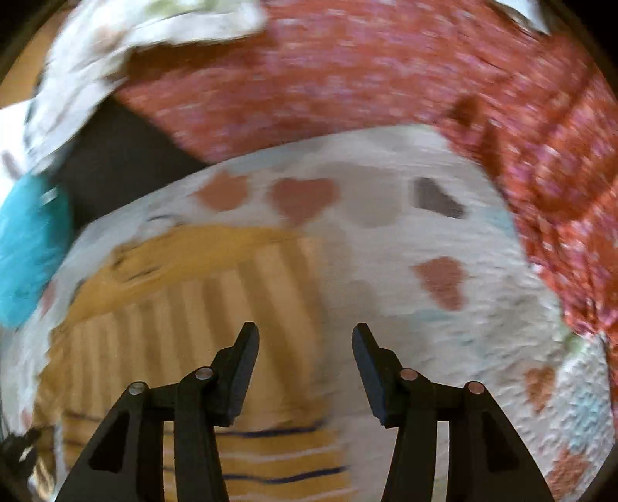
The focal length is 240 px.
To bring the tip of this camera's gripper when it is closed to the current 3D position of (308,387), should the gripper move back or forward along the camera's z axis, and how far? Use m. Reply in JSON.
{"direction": "forward", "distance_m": 0.043}

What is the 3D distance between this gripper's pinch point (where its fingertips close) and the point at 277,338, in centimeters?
6.2

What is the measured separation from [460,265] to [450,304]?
49 millimetres

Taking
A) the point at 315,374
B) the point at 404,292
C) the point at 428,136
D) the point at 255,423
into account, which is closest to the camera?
the point at 255,423

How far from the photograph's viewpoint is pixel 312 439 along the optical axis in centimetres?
14.8

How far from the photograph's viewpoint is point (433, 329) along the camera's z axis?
0.627 feet

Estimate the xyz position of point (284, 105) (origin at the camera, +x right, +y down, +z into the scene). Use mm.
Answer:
(-33, -251, 310)

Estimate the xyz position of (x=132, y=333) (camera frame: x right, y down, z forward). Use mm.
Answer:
(-191, 74, 205)

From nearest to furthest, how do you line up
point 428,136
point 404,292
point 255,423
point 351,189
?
point 255,423
point 404,292
point 351,189
point 428,136

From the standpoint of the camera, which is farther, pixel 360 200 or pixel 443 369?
pixel 360 200

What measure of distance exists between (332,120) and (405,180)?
0.545ft

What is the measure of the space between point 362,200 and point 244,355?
23.4cm

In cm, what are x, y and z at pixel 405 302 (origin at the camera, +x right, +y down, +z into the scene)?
(9.5, 3.4, 20.8)

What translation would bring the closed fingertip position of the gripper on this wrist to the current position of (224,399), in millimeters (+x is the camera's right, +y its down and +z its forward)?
(-27, 6, -64)

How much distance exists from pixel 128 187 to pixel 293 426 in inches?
19.06

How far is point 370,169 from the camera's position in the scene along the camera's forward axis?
299 mm

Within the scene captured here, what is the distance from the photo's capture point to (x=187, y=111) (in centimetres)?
28.2

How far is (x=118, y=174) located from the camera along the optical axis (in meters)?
0.33

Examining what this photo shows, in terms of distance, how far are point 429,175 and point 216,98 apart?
13.26 inches

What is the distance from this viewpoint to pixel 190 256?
23.4cm

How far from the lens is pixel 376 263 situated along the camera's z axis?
0.23m

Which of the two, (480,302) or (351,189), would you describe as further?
(351,189)

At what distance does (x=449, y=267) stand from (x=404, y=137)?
0.25 metres

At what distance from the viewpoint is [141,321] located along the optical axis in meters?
0.21

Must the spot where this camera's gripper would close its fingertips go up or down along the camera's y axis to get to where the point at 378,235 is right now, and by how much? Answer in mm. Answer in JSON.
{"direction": "up", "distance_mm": 69}

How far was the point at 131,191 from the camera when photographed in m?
0.36
